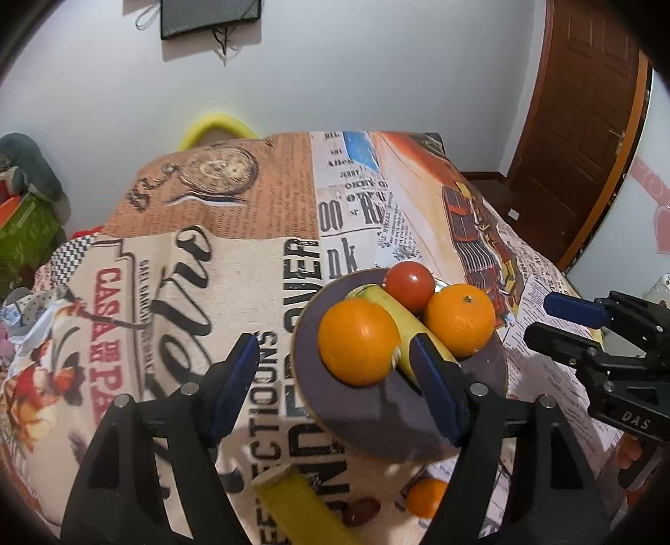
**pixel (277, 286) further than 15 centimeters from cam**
Yes.

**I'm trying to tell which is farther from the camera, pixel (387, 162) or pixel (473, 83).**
Pixel (473, 83).

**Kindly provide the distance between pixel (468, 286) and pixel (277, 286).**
18.3 centimeters.

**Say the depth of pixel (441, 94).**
112.8 centimeters.

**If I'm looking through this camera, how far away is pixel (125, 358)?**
17.0 centimeters.

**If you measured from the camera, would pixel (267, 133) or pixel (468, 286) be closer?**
Pixel (468, 286).

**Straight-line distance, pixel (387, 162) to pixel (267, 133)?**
86.3 centimeters.

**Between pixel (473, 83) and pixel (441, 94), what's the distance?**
29.2 centimeters.

